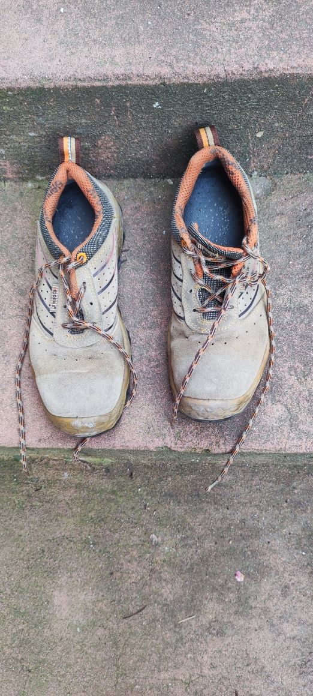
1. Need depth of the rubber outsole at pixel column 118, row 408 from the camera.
54.7 cm
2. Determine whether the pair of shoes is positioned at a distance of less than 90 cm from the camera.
yes
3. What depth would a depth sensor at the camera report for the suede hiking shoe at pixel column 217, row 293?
51.0 cm
